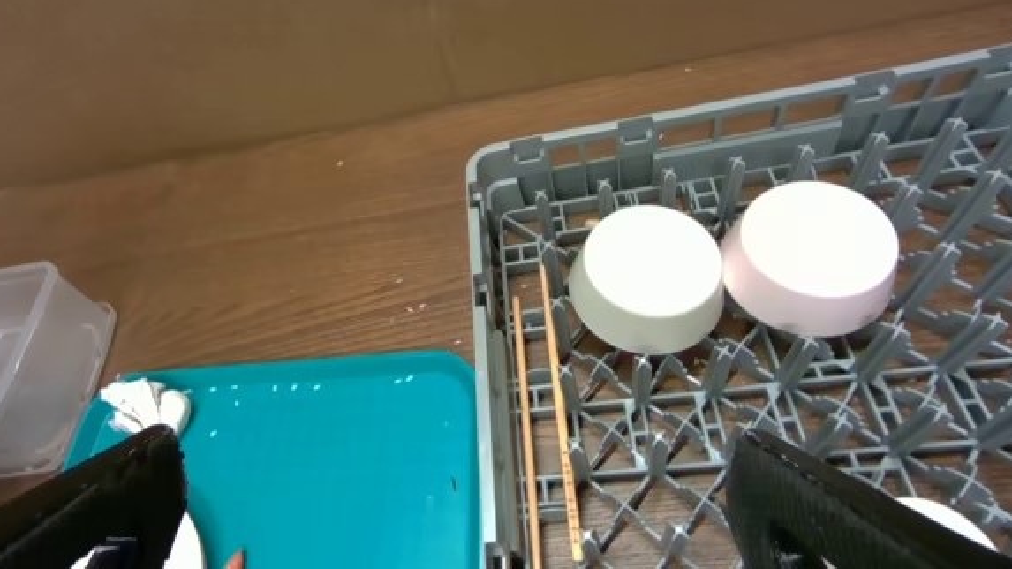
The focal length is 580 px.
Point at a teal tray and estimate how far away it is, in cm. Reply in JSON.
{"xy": [327, 442], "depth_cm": 50.5}
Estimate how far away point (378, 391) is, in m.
0.52
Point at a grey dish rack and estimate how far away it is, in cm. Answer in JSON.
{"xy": [896, 398], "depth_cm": 39.8}
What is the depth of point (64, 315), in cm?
58.0
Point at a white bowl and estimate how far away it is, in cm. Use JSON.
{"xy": [645, 276], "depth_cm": 41.3}
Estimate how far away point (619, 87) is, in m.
0.67
